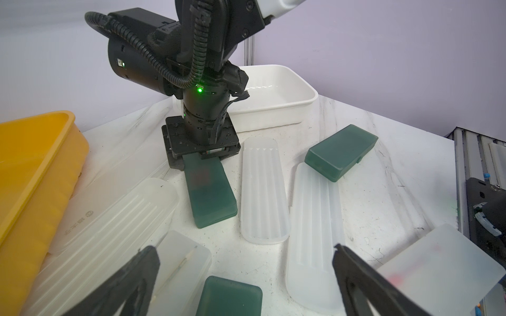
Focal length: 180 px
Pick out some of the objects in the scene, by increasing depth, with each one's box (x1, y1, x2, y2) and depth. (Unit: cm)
1. clear ribbed plastic case: [21, 178, 178, 315], 25.6 cm
2. clear ribbed plastic case: [286, 163, 345, 314], 27.6 cm
3. clear ribbed plastic case: [241, 137, 290, 244], 28.5 cm
4. white plastic bin: [228, 65, 318, 132], 58.2 cm

